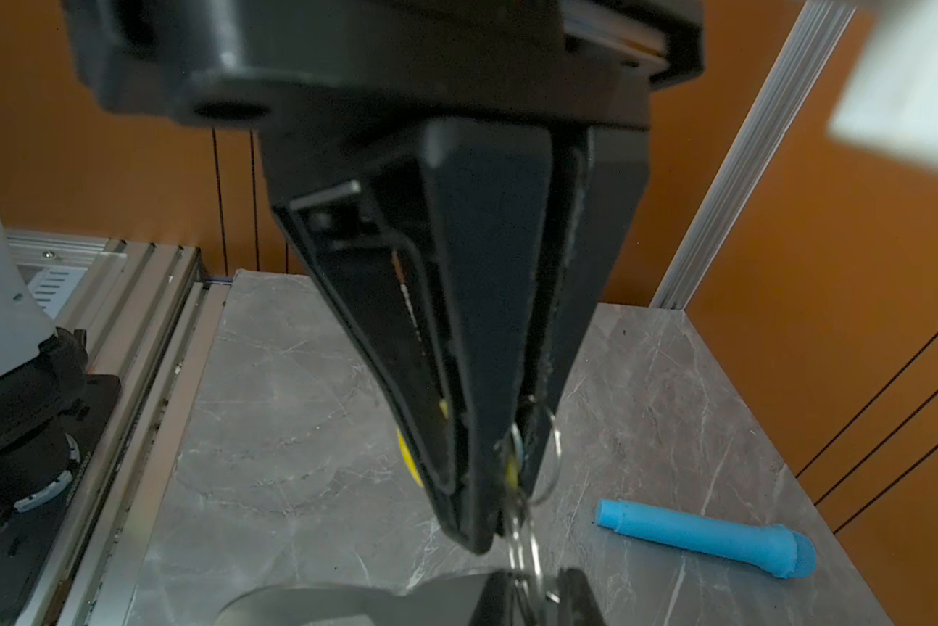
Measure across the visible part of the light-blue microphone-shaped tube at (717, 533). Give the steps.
Real span: about 23.1 cm
Opposite edges: (599, 501), (815, 561)
Span in pixels = sqrt((815 - 599)^2 + (561 - 501)^2) = 224 px
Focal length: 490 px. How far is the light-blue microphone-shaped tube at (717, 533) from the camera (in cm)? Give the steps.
Depth = focal length * real span / span in pixels = 490 * 23.1 / 224 = 50.5 cm
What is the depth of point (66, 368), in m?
0.335
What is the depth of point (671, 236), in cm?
80.6
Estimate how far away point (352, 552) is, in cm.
41.5
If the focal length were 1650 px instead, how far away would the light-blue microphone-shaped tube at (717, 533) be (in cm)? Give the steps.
Depth = focal length * real span / span in pixels = 1650 * 23.1 / 224 = 170.2 cm
